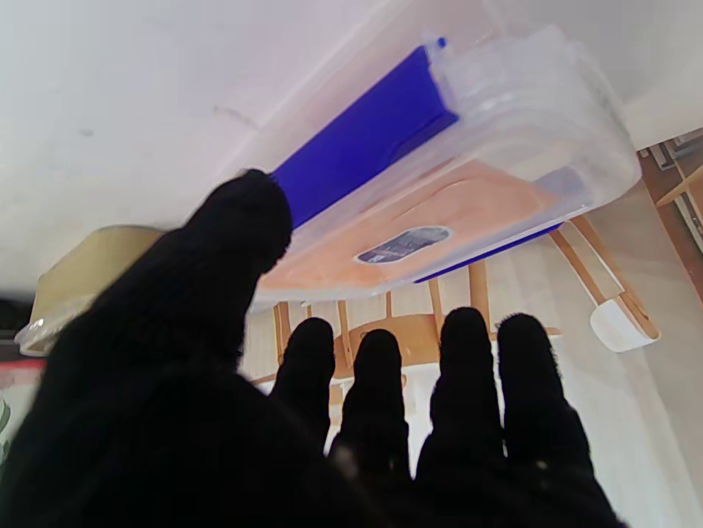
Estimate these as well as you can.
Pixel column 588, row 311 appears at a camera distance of 15.5 in.
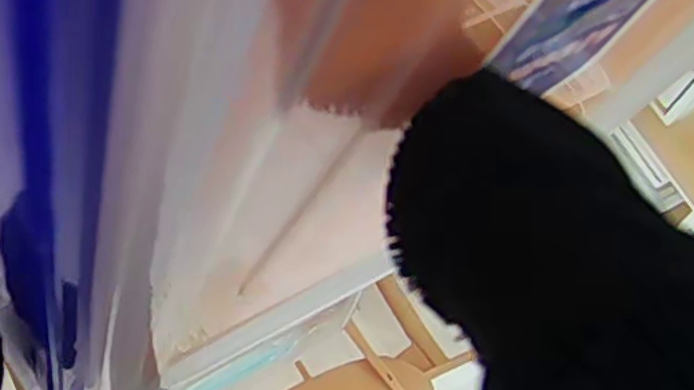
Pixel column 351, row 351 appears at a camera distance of 24.7 in.
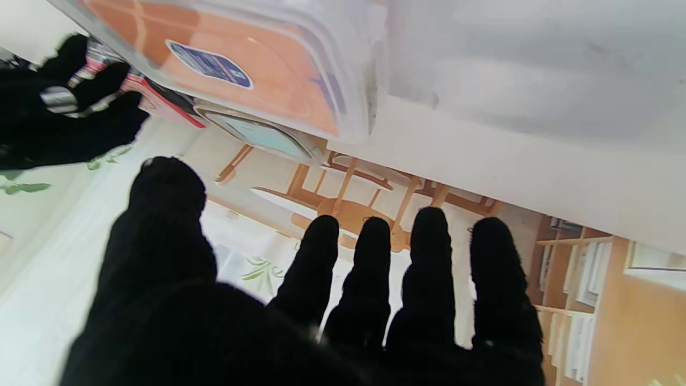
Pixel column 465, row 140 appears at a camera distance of 11.5 in.
